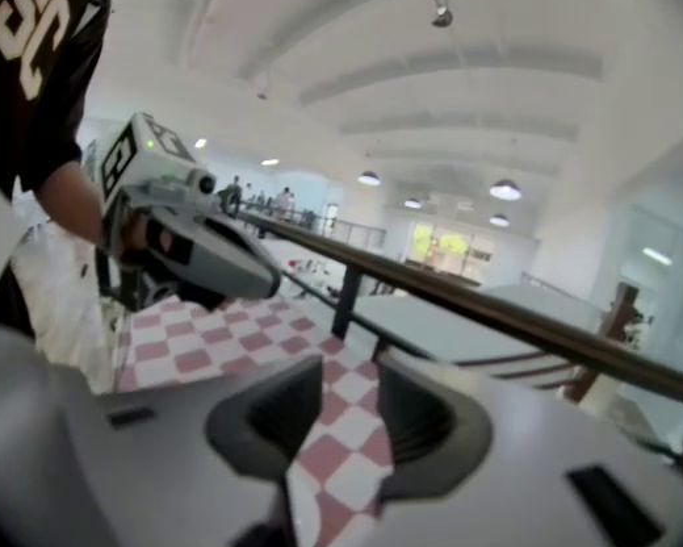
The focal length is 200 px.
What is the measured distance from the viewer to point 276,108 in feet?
13.511

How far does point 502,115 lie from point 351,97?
3199 millimetres

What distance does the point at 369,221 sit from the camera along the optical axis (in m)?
6.154

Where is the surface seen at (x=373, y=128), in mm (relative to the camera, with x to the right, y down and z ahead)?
(831, -3785, 4370)

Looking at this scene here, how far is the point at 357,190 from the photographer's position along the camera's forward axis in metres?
5.931

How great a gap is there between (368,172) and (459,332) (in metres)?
4.370

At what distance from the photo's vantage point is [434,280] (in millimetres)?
518

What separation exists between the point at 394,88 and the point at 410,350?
449.9 cm

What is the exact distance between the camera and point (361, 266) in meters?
0.656

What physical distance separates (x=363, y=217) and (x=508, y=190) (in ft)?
13.659

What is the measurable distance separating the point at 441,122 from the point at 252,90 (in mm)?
4376

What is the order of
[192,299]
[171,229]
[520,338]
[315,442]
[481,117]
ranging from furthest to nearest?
[481,117], [520,338], [315,442], [192,299], [171,229]

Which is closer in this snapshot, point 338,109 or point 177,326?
point 177,326

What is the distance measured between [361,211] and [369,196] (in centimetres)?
52.6

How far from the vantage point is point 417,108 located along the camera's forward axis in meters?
3.284

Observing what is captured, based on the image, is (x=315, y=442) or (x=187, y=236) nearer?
(x=187, y=236)

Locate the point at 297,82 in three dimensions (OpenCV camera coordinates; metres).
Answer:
(-1.007, -4.186, 3.207)

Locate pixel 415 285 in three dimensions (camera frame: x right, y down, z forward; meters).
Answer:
(0.210, 0.037, 0.540)

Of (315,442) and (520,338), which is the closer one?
(315,442)

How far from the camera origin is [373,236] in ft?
20.418

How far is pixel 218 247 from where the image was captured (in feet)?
0.383

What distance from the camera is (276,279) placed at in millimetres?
134

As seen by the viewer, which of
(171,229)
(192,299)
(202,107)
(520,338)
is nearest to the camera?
(171,229)
